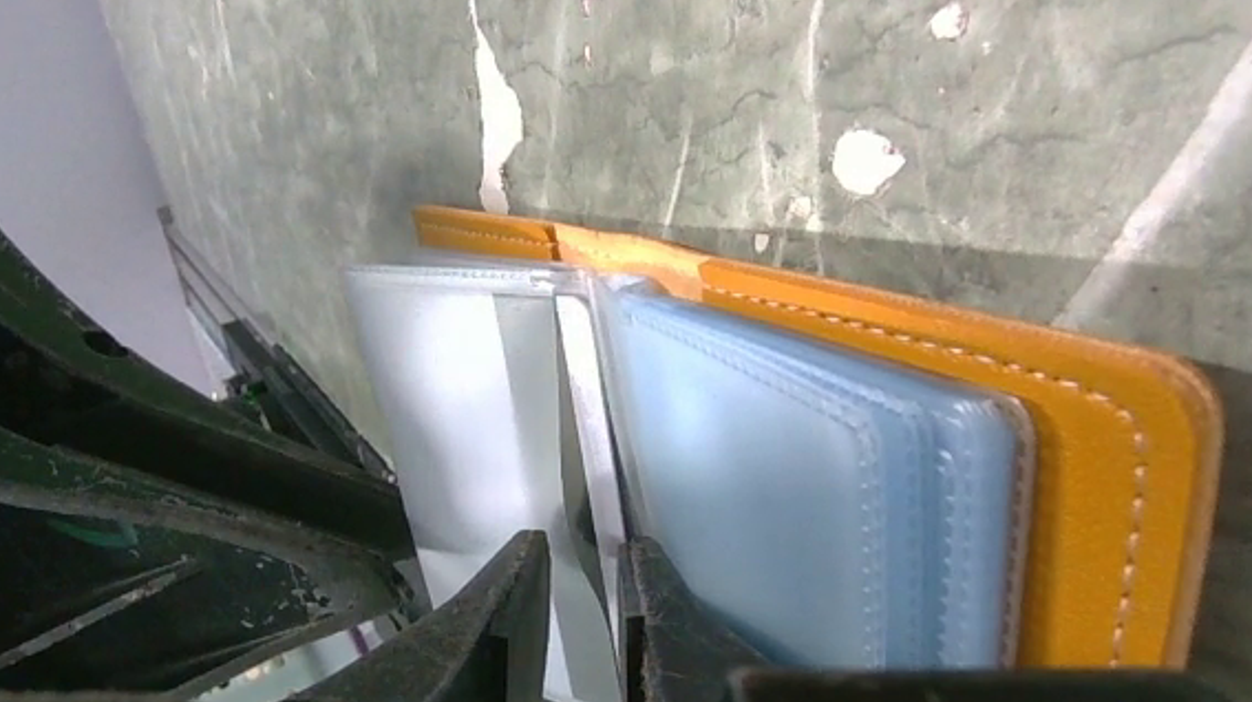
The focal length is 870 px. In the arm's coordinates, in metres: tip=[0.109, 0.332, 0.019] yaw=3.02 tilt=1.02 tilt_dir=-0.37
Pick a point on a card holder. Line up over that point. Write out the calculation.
Card holder: pixel (824, 491)
Going straight down, the gripper lands at: (599, 544)
Error right in the picture ~ 0.046 m
Error up in the picture ~ 0.046 m
Picture right, in the arm's axes = (cos(yaw), sin(yaw)) = (cos(3.02), sin(3.02)) = (-0.993, 0.121)
Picture up, in the arm's axes = (-sin(yaw), cos(yaw)) = (-0.121, -0.993)
Move = error right * picture right + error up * picture up = 0.046 * (-0.993, 0.121) + 0.046 * (-0.121, -0.993) = (-0.051, -0.040) m
Target = tip + move = (0.109, 0.332) + (-0.051, -0.040) = (0.058, 0.292) m
Distance to move = sqrt((-0.051)**2 + (-0.040)**2) = 0.065 m
Lined up already (within 0.02 m)? 0.065 >= 0.02, so no
